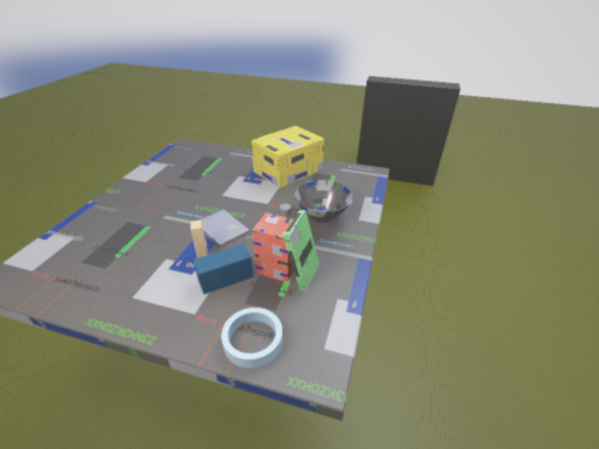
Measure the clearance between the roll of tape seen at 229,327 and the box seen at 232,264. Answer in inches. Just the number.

3

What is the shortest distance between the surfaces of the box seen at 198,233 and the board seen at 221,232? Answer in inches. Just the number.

1

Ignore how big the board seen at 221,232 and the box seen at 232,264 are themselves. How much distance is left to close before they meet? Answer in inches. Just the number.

3

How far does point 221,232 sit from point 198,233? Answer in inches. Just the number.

4

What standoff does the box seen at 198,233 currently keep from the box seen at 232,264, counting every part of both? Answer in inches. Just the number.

2

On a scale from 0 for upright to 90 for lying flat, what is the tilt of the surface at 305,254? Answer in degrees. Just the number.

14

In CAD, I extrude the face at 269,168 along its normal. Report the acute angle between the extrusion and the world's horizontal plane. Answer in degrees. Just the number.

0

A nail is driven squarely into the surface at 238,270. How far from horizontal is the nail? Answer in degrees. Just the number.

0

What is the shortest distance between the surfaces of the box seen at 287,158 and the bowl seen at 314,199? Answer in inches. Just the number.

4

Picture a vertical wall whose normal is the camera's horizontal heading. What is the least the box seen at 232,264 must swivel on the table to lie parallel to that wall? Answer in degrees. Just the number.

27

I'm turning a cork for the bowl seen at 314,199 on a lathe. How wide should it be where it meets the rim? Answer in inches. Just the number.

5

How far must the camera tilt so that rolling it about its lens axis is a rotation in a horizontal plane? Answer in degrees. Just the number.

52

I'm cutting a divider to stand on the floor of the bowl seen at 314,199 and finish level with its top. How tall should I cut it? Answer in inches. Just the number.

2

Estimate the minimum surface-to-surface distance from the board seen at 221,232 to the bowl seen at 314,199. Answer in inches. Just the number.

5

